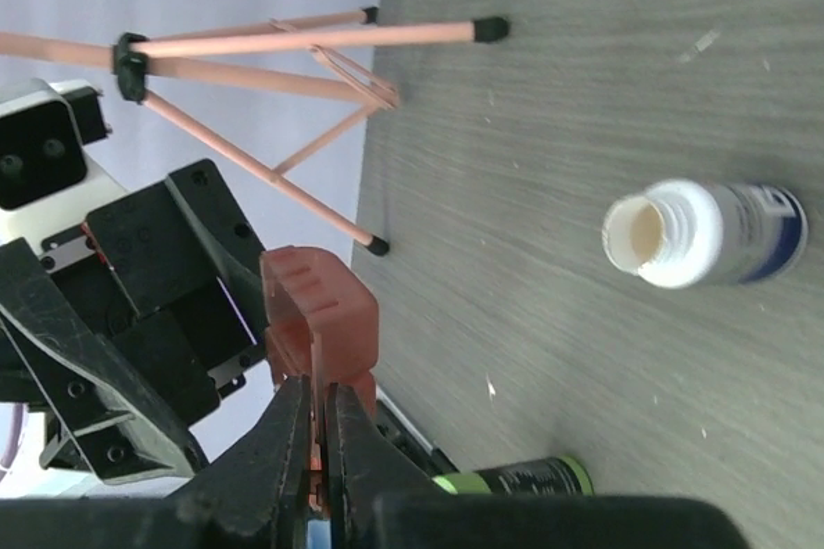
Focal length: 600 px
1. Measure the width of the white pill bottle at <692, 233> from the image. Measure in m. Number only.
0.045
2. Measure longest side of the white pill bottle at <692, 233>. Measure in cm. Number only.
9.4
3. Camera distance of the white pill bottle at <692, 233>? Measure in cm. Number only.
26.1
